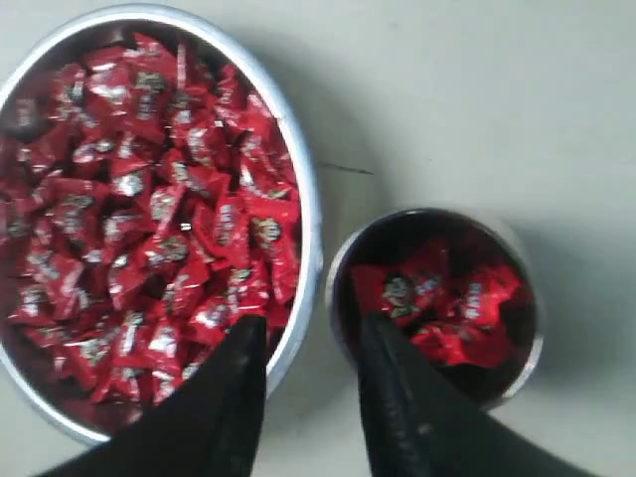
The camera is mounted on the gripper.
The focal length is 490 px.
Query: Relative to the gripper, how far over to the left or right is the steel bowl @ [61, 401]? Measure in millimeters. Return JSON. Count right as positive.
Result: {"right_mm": -139}
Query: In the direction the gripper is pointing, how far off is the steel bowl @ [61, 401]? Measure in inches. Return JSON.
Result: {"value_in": 4.8}
